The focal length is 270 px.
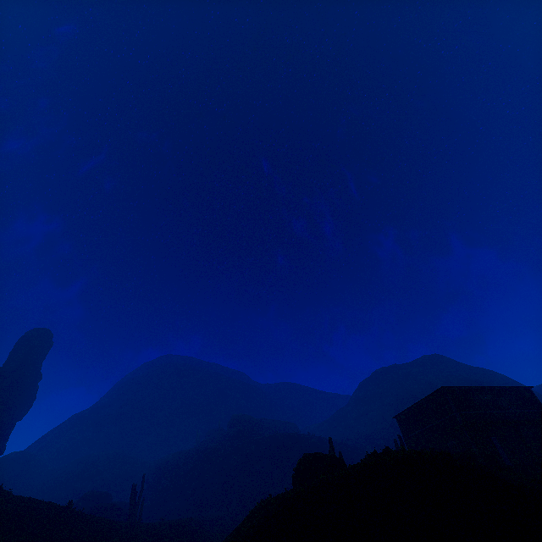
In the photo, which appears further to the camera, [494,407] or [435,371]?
[435,371]

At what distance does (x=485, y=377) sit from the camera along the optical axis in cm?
5866

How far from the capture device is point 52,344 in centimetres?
5953

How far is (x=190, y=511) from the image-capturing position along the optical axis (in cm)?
3916

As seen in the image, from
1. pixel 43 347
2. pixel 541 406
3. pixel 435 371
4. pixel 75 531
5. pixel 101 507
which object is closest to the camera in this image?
pixel 75 531

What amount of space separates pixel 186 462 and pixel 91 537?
2936cm

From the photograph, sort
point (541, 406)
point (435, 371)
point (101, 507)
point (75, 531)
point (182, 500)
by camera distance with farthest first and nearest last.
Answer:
point (435, 371) > point (182, 500) > point (101, 507) > point (541, 406) > point (75, 531)

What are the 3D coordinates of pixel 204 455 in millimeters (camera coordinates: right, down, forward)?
(-12166, 33708, 49594)

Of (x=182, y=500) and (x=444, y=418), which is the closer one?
(x=444, y=418)

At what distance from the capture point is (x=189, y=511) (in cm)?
3912

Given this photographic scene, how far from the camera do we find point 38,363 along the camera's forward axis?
183 feet

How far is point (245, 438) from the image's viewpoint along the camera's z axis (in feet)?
173

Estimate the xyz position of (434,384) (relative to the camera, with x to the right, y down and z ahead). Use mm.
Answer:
(35261, 24509, 58312)

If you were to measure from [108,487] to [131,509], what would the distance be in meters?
26.2

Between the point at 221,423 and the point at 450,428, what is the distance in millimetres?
70143

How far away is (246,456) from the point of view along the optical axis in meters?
46.6

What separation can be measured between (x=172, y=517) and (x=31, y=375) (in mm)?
38851

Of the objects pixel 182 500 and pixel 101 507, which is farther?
pixel 182 500

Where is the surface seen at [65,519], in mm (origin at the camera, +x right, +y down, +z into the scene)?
(-17418, 21081, 22984)

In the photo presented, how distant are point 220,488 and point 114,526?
19.5 m

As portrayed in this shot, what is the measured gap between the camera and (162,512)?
4141 cm

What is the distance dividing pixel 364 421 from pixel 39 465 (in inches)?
2813

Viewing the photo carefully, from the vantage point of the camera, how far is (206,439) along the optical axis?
5947 centimetres
